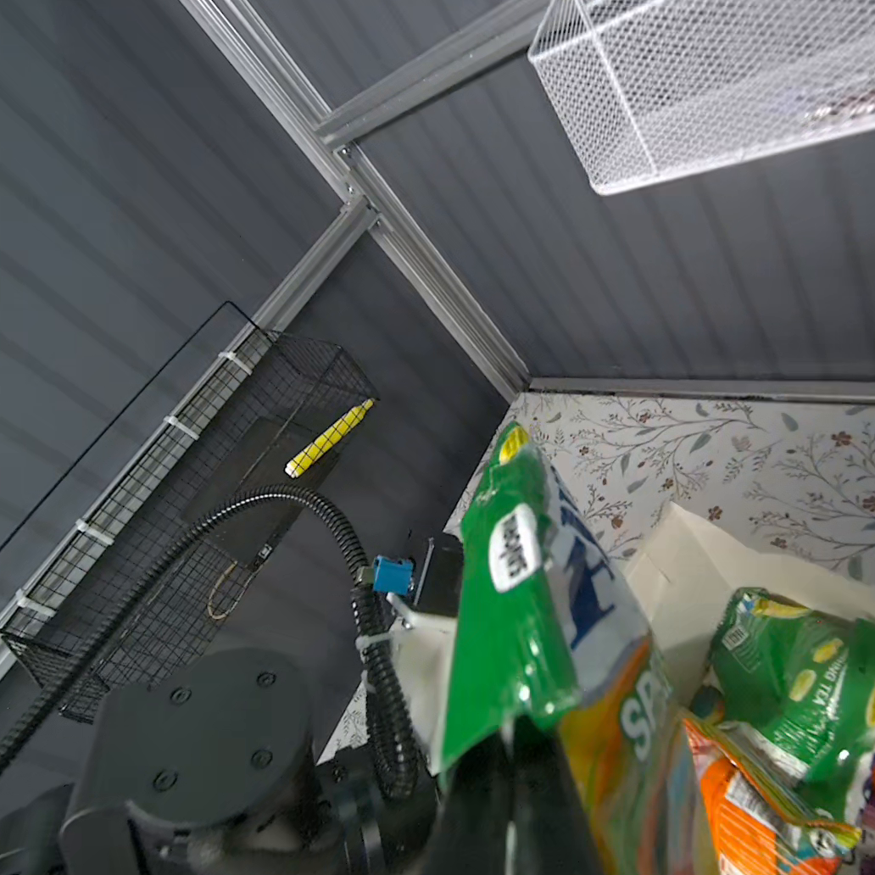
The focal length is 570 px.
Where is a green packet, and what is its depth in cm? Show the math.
Position in the image: (800, 669)
Opposite edges: (765, 800), (819, 611)
Size in the image = √((819 - 765)² + (800 - 611)²) = 197 px
True size ≈ 10.1 cm
Depth = focal length × true size / size in the image = 570 × 10.1 / 197 = 29.2 cm
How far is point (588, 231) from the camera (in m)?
0.667
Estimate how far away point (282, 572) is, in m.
0.723
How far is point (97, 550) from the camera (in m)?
0.567
